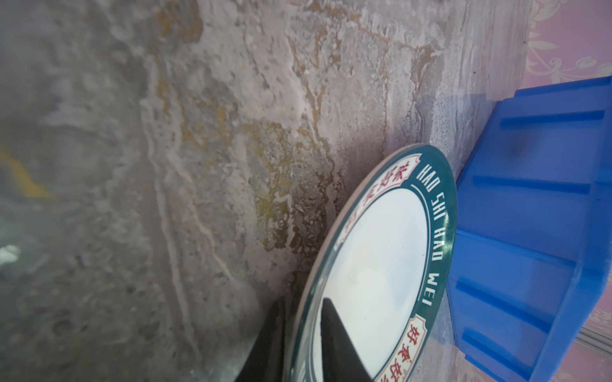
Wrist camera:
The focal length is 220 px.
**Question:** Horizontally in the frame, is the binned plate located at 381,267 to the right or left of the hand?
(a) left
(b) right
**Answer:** (b)

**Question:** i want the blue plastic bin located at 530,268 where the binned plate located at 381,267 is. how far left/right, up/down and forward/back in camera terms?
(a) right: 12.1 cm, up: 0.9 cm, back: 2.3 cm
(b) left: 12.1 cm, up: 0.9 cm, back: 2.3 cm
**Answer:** (b)

